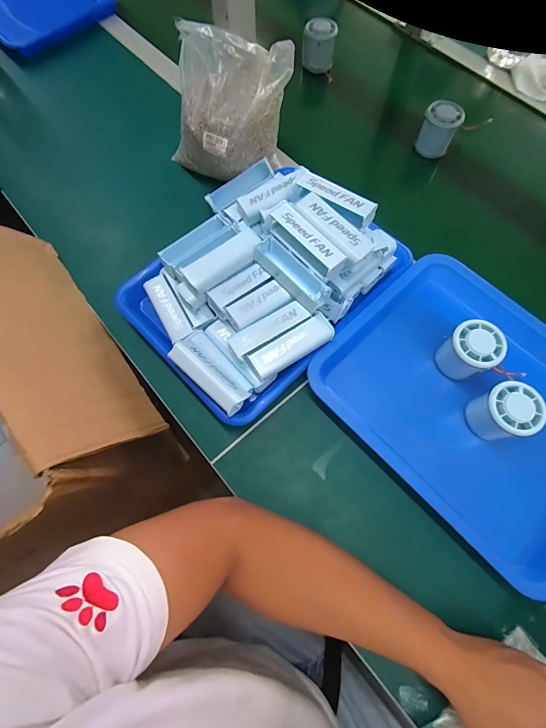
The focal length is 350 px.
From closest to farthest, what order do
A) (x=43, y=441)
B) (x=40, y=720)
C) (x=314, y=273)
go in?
(x=40, y=720) → (x=43, y=441) → (x=314, y=273)

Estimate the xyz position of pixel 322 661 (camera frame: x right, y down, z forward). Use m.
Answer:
(0.065, 0.390, 0.458)

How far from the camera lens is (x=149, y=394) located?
45.9 centimetres

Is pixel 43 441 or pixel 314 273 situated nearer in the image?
pixel 43 441

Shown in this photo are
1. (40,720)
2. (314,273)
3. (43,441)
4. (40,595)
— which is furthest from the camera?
(314,273)

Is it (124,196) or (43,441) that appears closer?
(43,441)

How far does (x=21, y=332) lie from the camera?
373 millimetres

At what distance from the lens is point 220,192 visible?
0.499 meters

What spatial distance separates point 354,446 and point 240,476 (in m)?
0.137

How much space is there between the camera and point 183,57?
1.481 ft

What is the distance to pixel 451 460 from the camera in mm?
422

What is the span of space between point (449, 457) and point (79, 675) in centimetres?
40.1

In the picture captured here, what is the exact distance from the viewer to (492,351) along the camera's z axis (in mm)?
384

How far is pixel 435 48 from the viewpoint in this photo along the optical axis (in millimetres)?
696

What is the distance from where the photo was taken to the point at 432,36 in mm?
686

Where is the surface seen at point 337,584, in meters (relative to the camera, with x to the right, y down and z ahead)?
(0.061, 0.208, 0.331)

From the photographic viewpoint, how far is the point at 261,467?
40.4cm

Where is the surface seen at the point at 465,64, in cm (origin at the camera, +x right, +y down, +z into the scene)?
(37.9, -59.2, 69.0)

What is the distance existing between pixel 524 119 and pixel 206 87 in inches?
25.43

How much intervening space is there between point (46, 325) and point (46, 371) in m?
0.077

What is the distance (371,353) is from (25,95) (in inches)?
30.99

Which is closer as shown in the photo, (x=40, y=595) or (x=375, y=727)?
(x=40, y=595)

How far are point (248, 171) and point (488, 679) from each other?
1.972 ft
